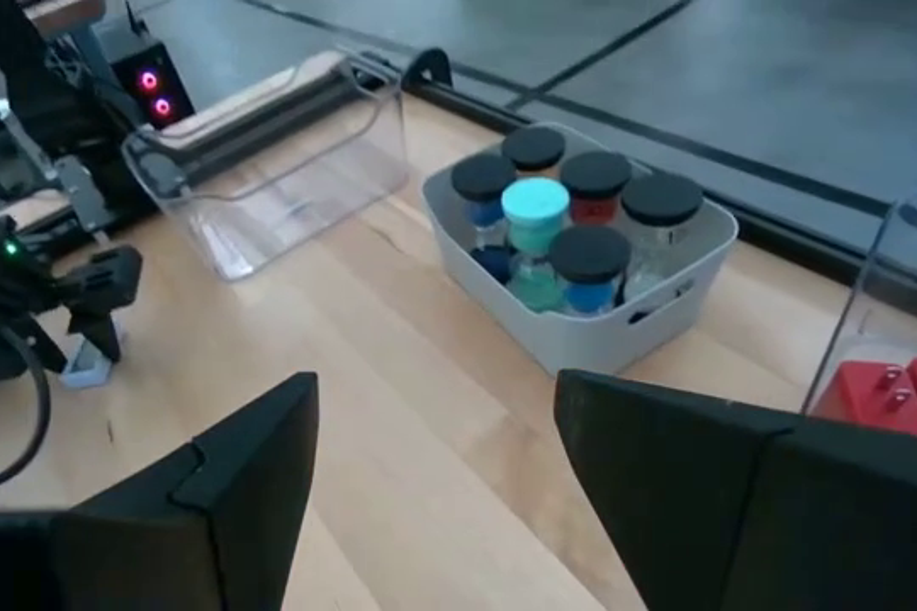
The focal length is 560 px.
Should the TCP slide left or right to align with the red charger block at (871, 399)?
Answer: Pretty sure it's right.
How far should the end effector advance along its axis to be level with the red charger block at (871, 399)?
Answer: 0.142 metres.
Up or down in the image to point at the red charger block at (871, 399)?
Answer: Shift down.
